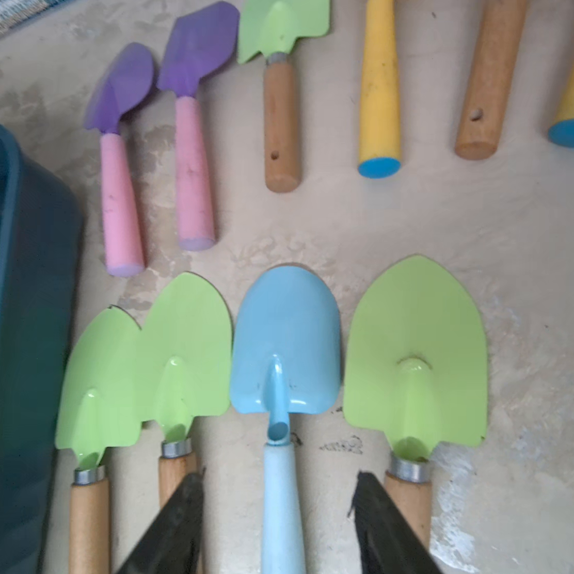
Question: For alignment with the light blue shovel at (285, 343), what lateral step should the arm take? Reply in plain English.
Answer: The left/right displacement of the light blue shovel at (285, 343) relative to the tool tip is 0.002m to the right.

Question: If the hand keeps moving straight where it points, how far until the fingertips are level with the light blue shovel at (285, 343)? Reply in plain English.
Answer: In the pointing direction, the distance still to close between the jaws and the light blue shovel at (285, 343) is 0.110m.

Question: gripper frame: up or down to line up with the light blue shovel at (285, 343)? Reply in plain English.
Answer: To aim directly at the light blue shovel at (285, 343), the end effector must shift, in its own frame, down.

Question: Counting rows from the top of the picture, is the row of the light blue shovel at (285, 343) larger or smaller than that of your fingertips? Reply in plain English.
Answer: The row number is smaller for the light blue shovel at (285, 343).

